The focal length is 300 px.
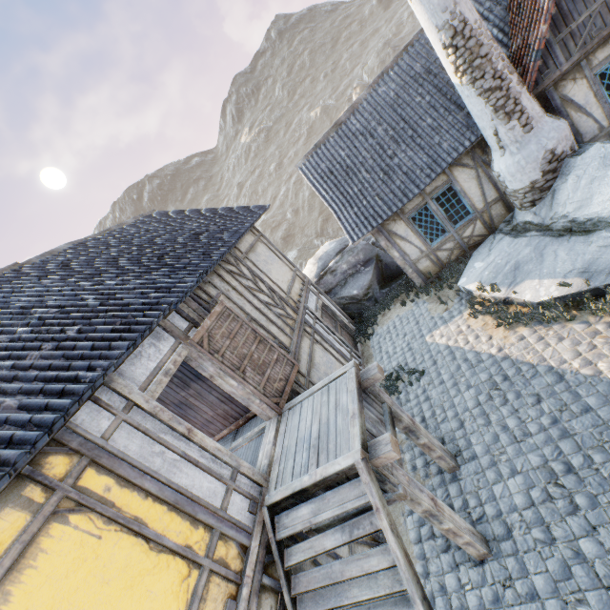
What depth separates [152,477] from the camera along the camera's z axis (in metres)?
3.63

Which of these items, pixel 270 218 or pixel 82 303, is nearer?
pixel 82 303

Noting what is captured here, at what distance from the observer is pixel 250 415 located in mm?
6863

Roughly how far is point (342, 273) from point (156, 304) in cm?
913

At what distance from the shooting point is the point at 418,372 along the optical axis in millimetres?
8234

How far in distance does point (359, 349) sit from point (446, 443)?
4.98m

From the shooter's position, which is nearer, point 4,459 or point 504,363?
point 4,459

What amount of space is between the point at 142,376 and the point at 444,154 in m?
9.29

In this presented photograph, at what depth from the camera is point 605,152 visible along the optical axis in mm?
6488

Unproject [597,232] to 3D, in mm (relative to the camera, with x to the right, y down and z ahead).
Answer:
(6308, -1574, 6586)

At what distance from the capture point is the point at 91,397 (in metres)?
3.64

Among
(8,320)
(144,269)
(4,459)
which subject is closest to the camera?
(4,459)

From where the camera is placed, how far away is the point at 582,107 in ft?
24.8

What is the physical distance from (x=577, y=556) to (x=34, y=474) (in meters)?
6.44

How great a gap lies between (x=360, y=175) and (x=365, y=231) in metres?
1.89

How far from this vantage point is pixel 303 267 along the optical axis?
3628 cm

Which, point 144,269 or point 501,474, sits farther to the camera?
point 144,269

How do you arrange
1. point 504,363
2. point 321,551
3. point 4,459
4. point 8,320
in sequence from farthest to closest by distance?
point 504,363 > point 8,320 > point 321,551 > point 4,459

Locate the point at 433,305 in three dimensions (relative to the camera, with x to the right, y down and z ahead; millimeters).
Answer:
(4160, 15, 9898)

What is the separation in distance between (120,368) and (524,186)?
32.5 ft

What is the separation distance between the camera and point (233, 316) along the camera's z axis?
6.04 m

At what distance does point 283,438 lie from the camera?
518 cm

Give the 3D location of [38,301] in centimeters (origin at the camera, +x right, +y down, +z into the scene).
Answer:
(-447, -6, 512)
